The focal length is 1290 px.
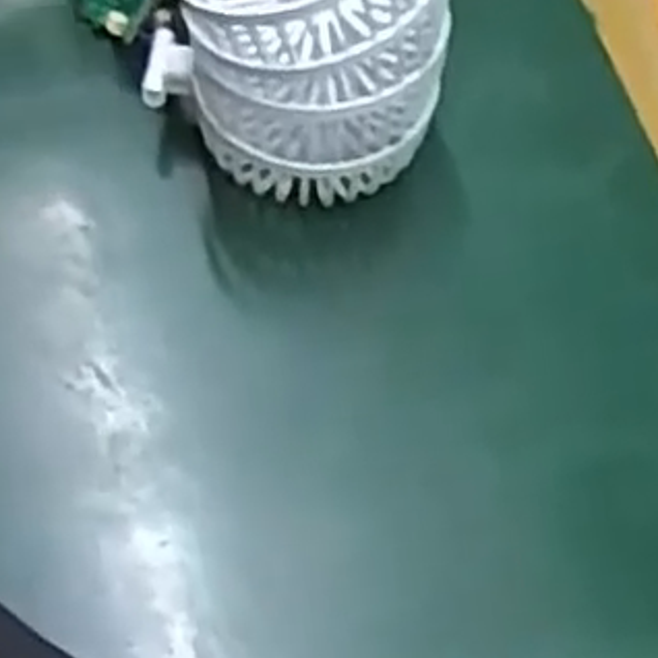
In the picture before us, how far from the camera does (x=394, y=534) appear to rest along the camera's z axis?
17.06 inches

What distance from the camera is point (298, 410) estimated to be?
45.5 cm

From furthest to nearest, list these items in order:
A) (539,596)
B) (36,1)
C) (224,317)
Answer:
(36,1) → (224,317) → (539,596)

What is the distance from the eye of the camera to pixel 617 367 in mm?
473

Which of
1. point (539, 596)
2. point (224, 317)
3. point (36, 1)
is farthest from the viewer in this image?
point (36, 1)

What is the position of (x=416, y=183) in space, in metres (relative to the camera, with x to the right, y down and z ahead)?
(0.033, -0.055, 0.504)

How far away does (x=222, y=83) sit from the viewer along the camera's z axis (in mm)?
450

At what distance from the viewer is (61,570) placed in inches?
16.27

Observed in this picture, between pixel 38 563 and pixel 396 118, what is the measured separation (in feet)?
0.66

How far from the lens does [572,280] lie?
49.0cm

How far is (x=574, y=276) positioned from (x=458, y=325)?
4.8 cm

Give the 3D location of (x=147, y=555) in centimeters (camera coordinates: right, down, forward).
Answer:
(-6.0, 7.5, 41.8)

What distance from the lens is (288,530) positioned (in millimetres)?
428

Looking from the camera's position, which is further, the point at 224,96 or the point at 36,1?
the point at 36,1

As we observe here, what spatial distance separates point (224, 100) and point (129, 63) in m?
0.07

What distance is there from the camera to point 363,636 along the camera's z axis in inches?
16.18

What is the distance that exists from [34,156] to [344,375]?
150 mm

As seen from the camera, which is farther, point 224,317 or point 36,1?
point 36,1

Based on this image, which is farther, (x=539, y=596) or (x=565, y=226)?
(x=565, y=226)

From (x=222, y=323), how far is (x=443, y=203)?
98 millimetres

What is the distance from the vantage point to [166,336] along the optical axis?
0.47 meters

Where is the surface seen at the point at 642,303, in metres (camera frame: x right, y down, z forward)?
(0.114, -0.008, 0.487)

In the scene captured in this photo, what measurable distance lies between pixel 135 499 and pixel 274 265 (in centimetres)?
10.9
